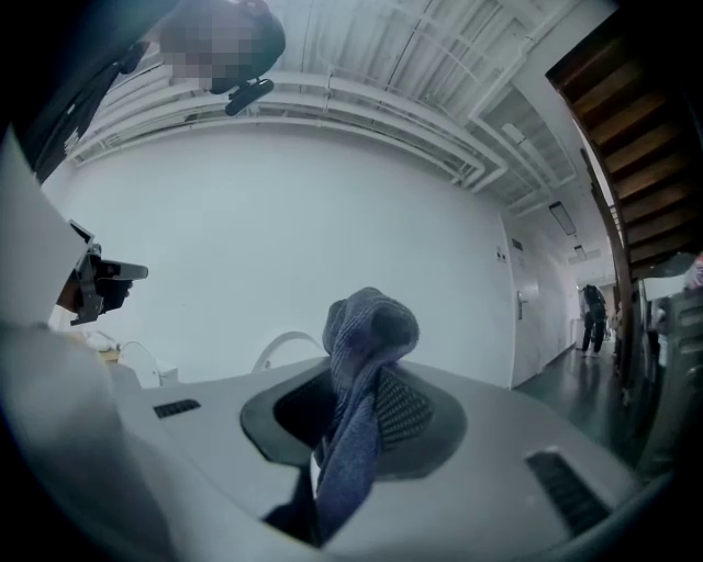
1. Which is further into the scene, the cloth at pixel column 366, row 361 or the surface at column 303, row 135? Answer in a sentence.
The surface at column 303, row 135 is further.
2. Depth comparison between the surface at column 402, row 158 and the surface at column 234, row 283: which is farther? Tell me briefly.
Farther: the surface at column 402, row 158
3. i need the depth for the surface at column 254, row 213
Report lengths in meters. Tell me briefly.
Estimated at 0.875 metres.
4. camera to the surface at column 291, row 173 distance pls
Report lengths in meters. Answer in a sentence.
The camera is 0.993 metres from the surface at column 291, row 173.
